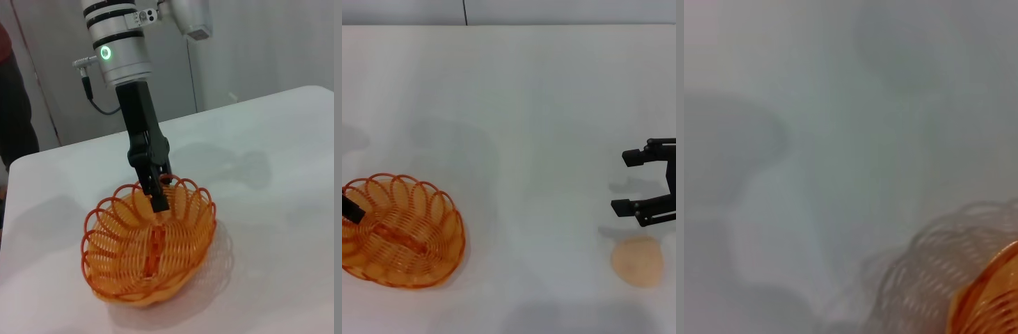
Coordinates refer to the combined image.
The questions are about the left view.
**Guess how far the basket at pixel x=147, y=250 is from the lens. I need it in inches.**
The estimated depth of the basket at pixel x=147, y=250 from the camera is 17.0 inches.

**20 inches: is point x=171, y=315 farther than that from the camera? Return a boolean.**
False

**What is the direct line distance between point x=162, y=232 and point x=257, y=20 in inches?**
The straight-line distance between point x=162, y=232 and point x=257, y=20 is 33.3 inches.

